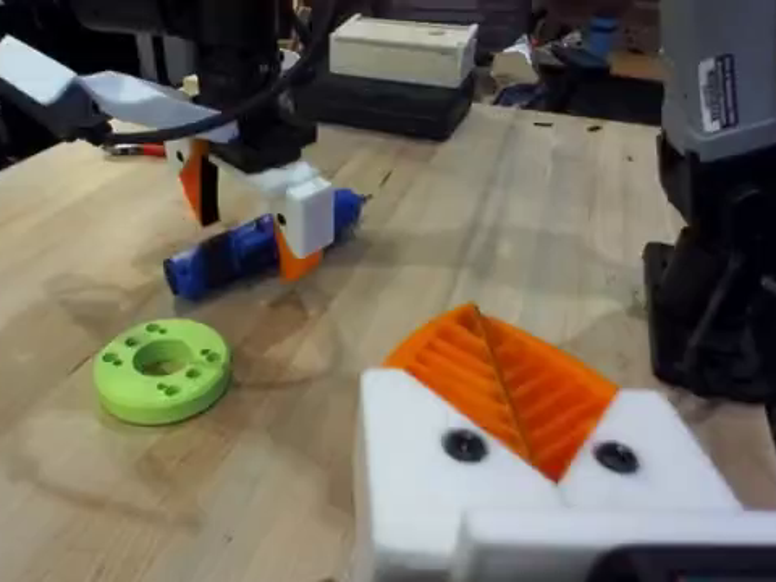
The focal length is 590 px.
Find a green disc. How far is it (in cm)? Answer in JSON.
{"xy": [164, 364], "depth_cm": 41.2}
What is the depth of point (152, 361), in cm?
41.0
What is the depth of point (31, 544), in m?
0.305
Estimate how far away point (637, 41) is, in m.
1.851
